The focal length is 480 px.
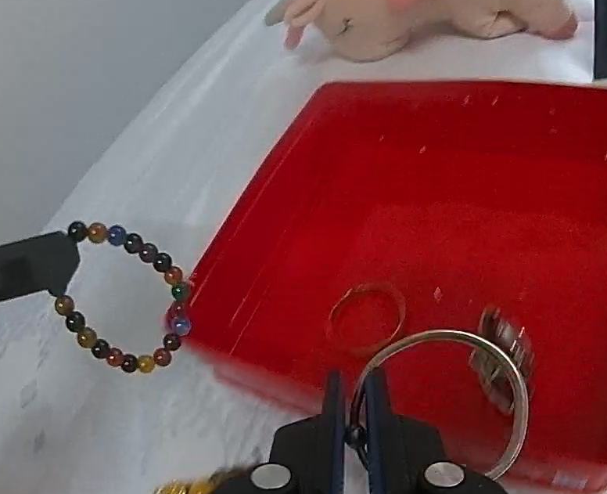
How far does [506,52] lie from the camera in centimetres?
41.5

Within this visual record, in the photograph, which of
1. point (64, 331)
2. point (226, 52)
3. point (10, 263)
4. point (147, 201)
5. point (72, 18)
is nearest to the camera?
point (10, 263)

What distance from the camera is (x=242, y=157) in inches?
18.19

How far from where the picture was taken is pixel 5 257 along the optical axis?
5.47 inches

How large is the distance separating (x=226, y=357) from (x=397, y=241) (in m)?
0.148

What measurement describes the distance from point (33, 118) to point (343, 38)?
0.914 meters

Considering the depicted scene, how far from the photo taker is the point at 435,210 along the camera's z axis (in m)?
0.328

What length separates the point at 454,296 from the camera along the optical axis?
0.918ft

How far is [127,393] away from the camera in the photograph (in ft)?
1.102

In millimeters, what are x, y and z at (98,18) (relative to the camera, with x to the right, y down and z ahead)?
(-561, -604, 1094)

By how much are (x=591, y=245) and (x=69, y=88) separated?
3.988ft

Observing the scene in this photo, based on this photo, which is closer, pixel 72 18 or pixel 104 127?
pixel 72 18

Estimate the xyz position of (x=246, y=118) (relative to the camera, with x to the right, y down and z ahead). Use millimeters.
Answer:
(-63, -139, 509)

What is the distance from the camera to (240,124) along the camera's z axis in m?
0.506

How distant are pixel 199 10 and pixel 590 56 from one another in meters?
1.288

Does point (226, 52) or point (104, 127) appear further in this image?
point (104, 127)

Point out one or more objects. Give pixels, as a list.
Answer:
- large silver bangle [518, 398]
- beaded bracelet [127, 301]

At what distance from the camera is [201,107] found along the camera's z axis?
0.573 m
